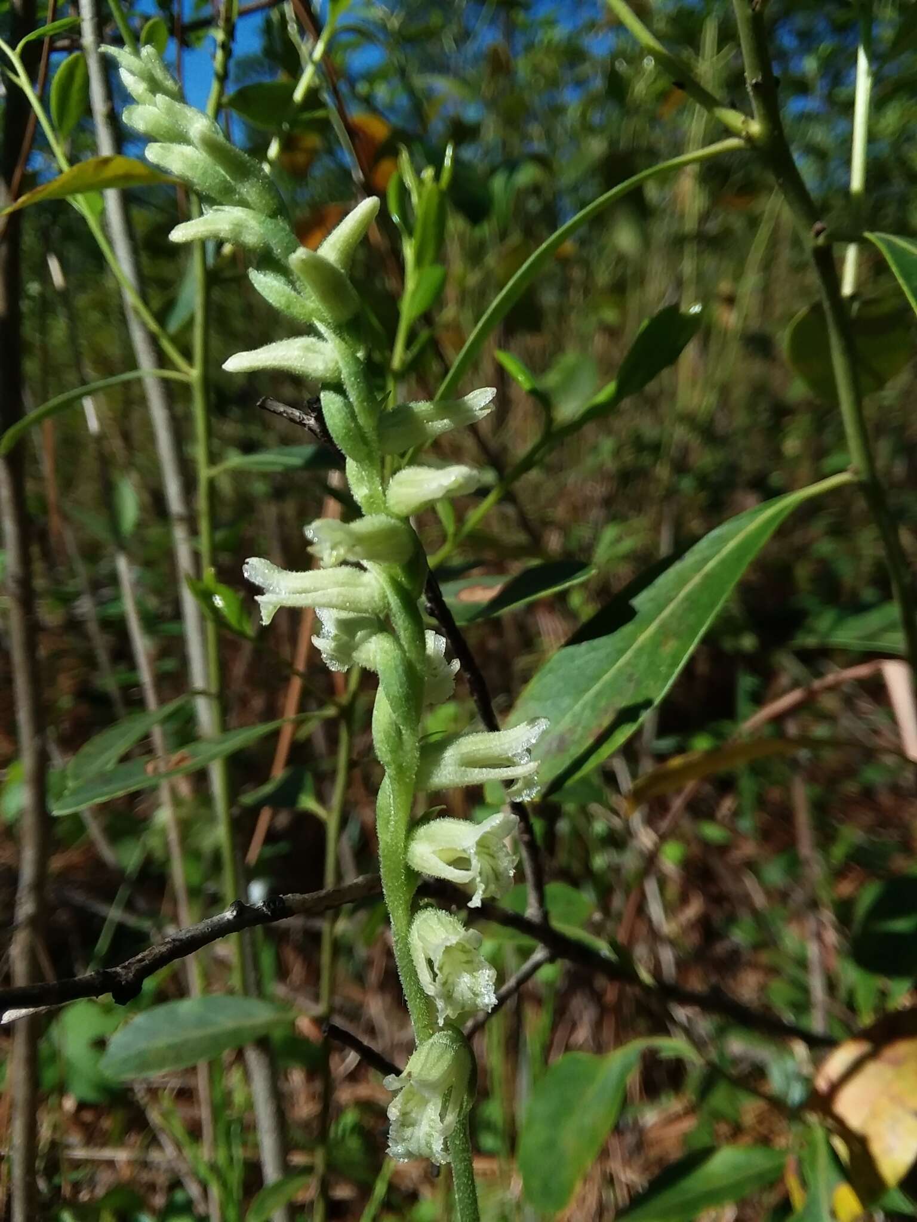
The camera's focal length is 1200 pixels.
> Find out if the flower bud at (314, 588) is farther than 0.2 m from the camera
Write 1 for yes and 0 for no.
0
> i need the depth for the narrow lance-shaped leaf at (642, 645)
Report lengths in m.
0.135
> How far back from the lens is the spot at pixel (362, 536)? Report lengths in m.
0.094
> What's the length of the vector from the sunlit leaf at (188, 1034) to the thin twig at (491, 724)? Report lengths in m.
0.071
> what is distance between the spiral flower arrangement at (369, 602) and the flower bud at (314, 588)
Report lengths in m.
0.005
> Quick one: depth of the spiral flower arrangement? Report lengths in m.
0.099
> Find the depth of the sunlit leaf at (188, 1034). Report lengths in m.
0.160
